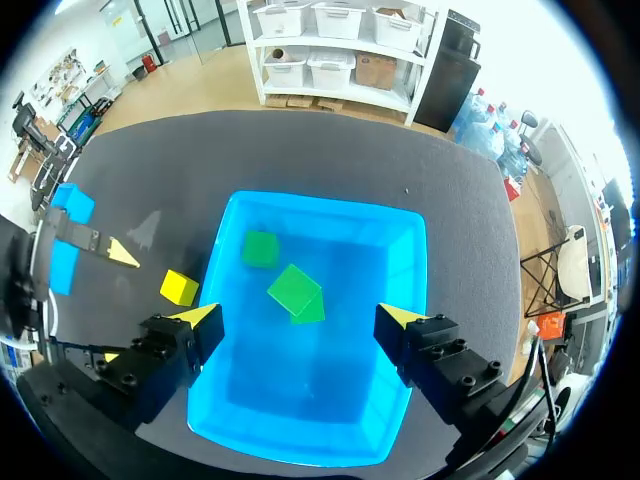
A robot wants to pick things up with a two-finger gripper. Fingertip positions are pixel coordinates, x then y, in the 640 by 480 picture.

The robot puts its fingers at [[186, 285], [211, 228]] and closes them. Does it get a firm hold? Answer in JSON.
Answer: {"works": false, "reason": "finger_hits_object"}

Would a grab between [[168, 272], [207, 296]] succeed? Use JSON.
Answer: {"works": true}

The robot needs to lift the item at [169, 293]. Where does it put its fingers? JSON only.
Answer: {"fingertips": [[164, 274], [209, 305]]}

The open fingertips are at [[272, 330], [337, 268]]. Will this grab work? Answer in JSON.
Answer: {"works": true}

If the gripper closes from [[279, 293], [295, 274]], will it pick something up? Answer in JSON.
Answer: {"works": false, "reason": "too_narrow"}

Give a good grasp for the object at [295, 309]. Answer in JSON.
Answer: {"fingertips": [[275, 273], [321, 312]]}

